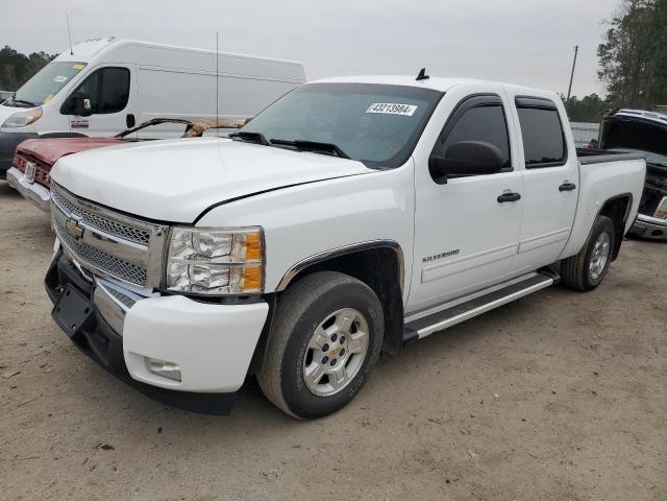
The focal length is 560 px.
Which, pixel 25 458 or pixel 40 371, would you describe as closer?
pixel 25 458

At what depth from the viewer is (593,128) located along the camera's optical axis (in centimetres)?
2566

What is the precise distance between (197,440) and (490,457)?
1.49 m

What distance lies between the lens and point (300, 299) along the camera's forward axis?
2.73 meters

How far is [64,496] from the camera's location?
238 cm

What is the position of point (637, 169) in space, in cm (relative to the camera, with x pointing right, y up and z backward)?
(307, 82, -563)

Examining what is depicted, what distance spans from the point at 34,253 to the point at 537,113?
4.87 metres

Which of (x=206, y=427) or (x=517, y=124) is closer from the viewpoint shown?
(x=206, y=427)

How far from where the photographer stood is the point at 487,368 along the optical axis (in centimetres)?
382

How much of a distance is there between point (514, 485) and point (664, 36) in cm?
4457

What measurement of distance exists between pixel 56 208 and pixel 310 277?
1596 mm

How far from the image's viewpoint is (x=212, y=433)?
2895 mm

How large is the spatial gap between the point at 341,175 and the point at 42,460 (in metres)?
1.97

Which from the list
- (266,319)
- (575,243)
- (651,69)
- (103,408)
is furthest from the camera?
(651,69)

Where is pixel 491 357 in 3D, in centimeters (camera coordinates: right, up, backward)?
(113, -76, -400)

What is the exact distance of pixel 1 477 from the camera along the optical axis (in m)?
2.47

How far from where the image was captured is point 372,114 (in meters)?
3.55

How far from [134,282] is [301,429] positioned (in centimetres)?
117

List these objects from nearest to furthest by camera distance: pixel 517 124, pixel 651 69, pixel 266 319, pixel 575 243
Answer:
pixel 266 319 < pixel 517 124 < pixel 575 243 < pixel 651 69

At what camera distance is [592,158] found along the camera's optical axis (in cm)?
505

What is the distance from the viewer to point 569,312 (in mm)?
5023

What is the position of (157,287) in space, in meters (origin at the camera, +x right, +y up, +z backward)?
(-0.77, -0.16, -2.45)

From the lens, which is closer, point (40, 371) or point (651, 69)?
point (40, 371)
